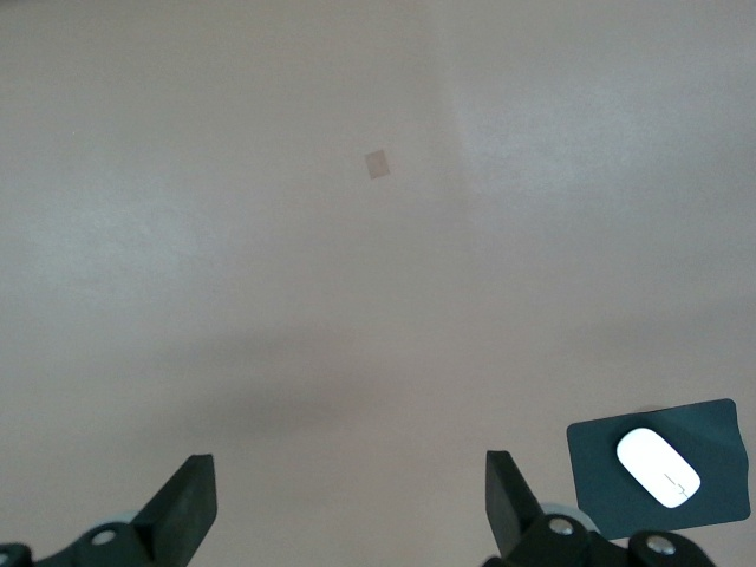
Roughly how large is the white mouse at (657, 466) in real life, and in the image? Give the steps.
True span ≈ 11.0 cm
Endpoints: (625, 434), (689, 498)
Span in the image = sqrt((689 - 625)^2 + (498 - 434)^2) = 91 px
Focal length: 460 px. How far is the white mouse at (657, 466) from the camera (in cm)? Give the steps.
Distance = focal length * true span / span in the image = 460 * 11.0 / 91 = 55.6 cm
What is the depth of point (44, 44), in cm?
53.7
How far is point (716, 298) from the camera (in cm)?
53.7
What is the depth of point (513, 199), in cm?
53.6
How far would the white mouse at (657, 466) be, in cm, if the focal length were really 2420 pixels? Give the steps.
Distance = focal length * true span / span in the image = 2420 * 11.0 / 91 = 292.5 cm
